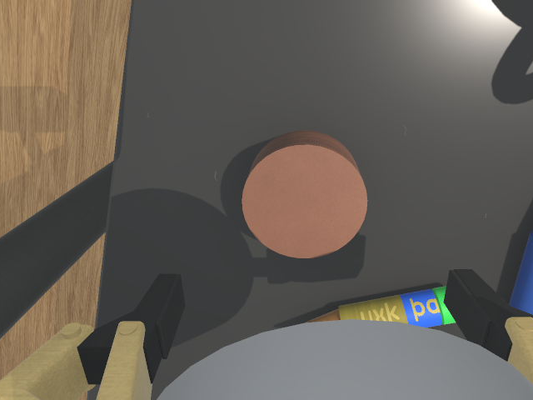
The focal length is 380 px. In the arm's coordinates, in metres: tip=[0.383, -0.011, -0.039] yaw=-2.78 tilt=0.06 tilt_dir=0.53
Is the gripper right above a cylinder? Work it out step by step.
Cylinder: pixel (304, 195)
Going straight down, the gripper lands at: (310, 233)
Offset right in the image ≈ -0.003 m
Offset up in the image ≈ 0.018 m
Image right, in the arm's axes = (cos(yaw), sin(yaw)) = (cos(-2.78), sin(-2.78)) = (-0.935, -0.354)
Image up, in the arm's axes = (-sin(yaw), cos(yaw)) = (0.354, -0.935)
Move = offset right * image right + offset up * image up = -0.003 * (-0.935, -0.354) + 0.018 * (0.354, -0.935) = (0.009, -0.016) m
New position = tip + move = (0.383, -0.011) + (0.009, -0.016) = (0.392, -0.027) m
Distance to move = sqrt(0.009^2 + (-0.016)^2) = 0.018 m
Lined up (within 0.02 m)? 0.018 < 0.02, so yes
